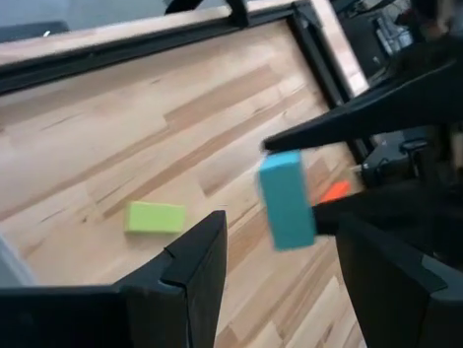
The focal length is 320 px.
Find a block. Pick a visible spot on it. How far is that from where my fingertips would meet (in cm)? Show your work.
Where the fingertips would meet: at (291, 229), depth ≈ 11.0 cm
Block: at (288, 199), depth ≈ 10.8 cm
Forward = object depth - fingertip depth = 10.8 - 11.0 = -0.2 cm
Right of the fingertips ≈ -0.1 cm
Down from the fingertips ≈ -1.0 cm
Straight-line distance = √(forward² + right² + down²) = √((-0.2)² + (-0.1)² + (-1.0)²) = 1.0 cm
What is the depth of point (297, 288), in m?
0.46
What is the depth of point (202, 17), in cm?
44.3
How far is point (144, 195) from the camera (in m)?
0.35
